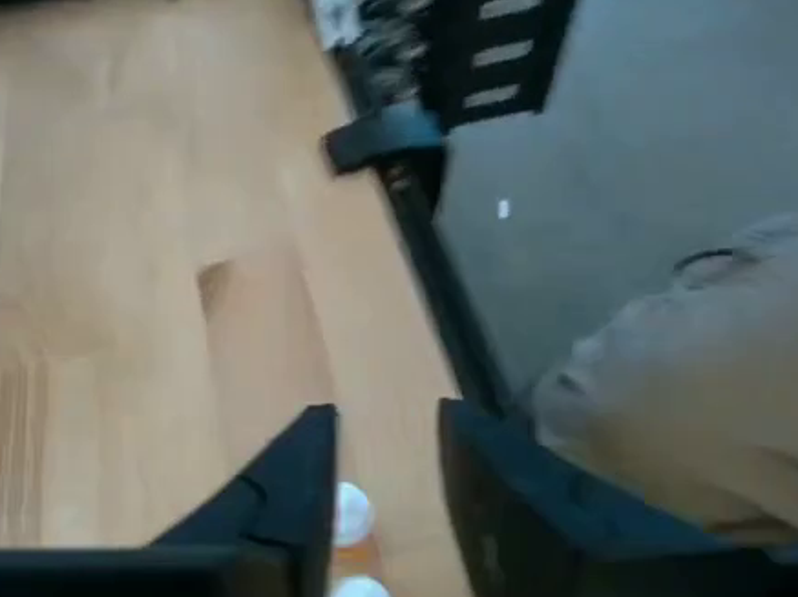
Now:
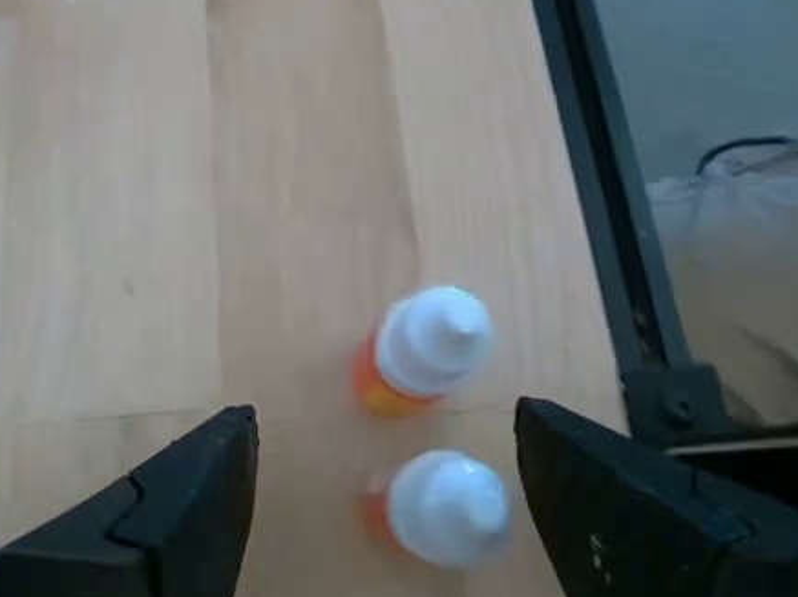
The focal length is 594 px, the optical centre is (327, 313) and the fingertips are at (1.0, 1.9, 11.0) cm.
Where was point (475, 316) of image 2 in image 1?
[359, 499]
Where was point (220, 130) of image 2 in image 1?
[220, 394]
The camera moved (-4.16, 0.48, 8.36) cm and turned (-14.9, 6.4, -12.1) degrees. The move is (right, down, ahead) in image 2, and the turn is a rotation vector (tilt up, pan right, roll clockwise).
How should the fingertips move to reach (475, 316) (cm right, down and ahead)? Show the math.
Match in image 1: (359, 499)
Lens distortion: small
With the camera's turn undone = (359, 499) rotated by (14.9, -6.4, 12.1) degrees = (271, 336)
Disparity in x = 271 - 475 = -204 px
Pixels from centre = 271 - 327 = -56 px
Depth = (focal length * move right - pixels from centre * move ahead) / disparity = (594 * (-4.16) - (-56) * 8.36) / (-204) = (-2471.04 - (-468.16)) / (-204) = -2002.88 / (-204) = 9.8 cm
Right of the camera = (x - centre x) * depth / focal length = (475 - 327) * 9.8 / 594 = 2.4 cm
Down from the camera = (y - centre y) * depth / focal length = (316 - 313) * 9.8 / 594 = 0.0 cm
Offset = (right, down, depth) - fingertips = (2.4, 0.0, 9.8) - (1.0, 1.9, 11.0) = (1.4, -1.9, -1.2) cm
Is that point where the fingertips would close? no
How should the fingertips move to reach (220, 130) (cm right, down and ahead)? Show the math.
Match in image 1: (220, 394)
Lens distortion: small
With the camera's turn undone = (220, 394) rotated by (14.9, -6.4, 12.1) degrees = (151, 207)
Disparity in y = 207 - 130 = 77 px
Pixels from centre = 207 - 313 = -106 px
Depth = (focal length * move down - pixels from centre * move ahead) / disparity = (594 * 0.48 - (-106) * 8.36) / 77 = (285.12 - (-886.16)) / 77 = 1171.28 / 77 = 15.2 cm
Right of the camera = (x - centre x) * depth / focal length = (220 - 327) * 15.2 / 594 = -2.7 cm
Down from the camera = (y - centre y) * depth / focal length = (130 - 313) * 15.2 / 594 = -4.7 cm
Offset = (right, down, depth) - fingertips = (-2.7, -4.7, 15.2) - (1.0, 1.9, 11.0) = (-3.7, -6.6, 4.2) cm
Is that point where the fingertips would close? no
